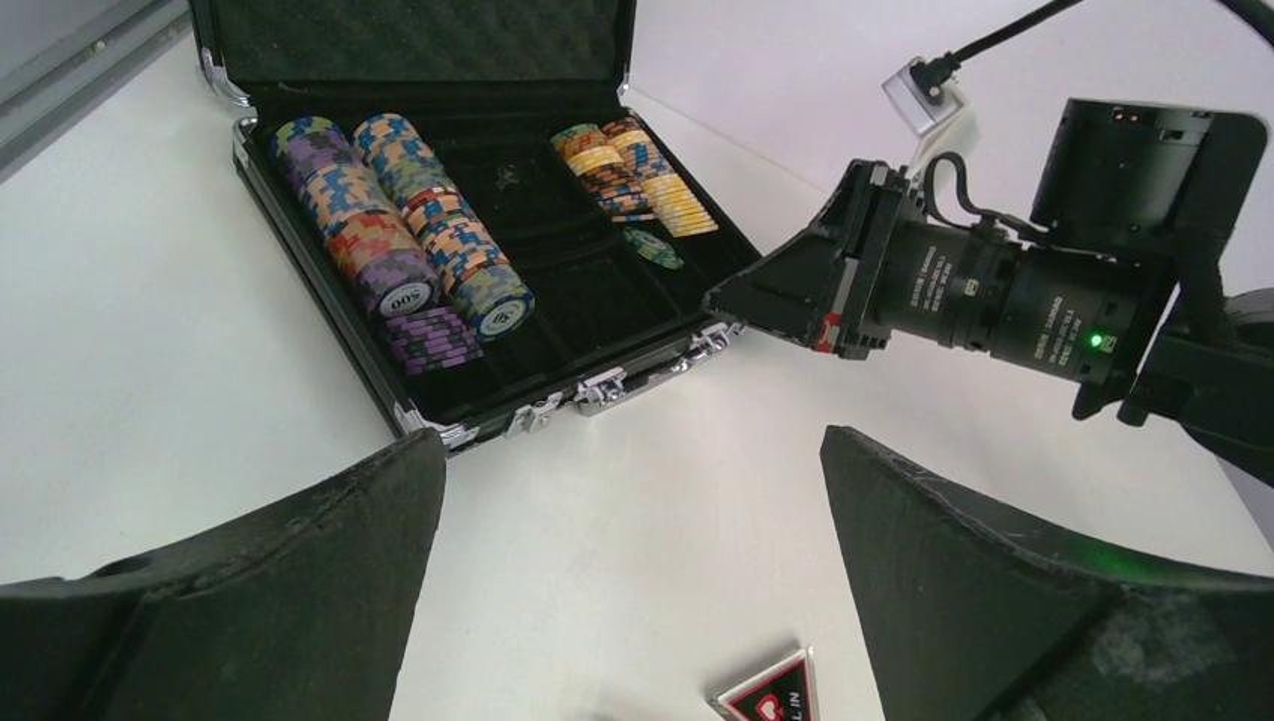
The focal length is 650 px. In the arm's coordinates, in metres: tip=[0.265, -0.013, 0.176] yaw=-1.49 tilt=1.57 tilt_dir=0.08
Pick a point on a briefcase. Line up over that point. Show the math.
Briefcase: pixel (466, 105)
Spot straight below the gripper: (449, 641)
Gap right in the image ≈ -0.056 m (measured parallel to the ground, though from here the point appears right of the landing spot)
Gap up in the image ≈ 0.319 m
Image right, in the arm's axes = (cos(yaw), sin(yaw)) = (cos(-1.49), sin(-1.49)) = (0.081, -0.997)
Image up, in the arm's axes = (-sin(yaw), cos(yaw)) = (0.997, 0.081)
Move = gap right * image right + gap up * image up = -0.056 * (0.081, -0.997) + 0.319 * (0.997, 0.081) = (0.314, 0.082) m
New position = tip + move = (0.265, -0.013) + (0.314, 0.082) = (0.579, 0.069) m
Distance to move = sqrt(0.314^2 + 0.082^2) = 0.325 m
Lined up already (within 0.02 m)? 0.325 >= 0.02, so no
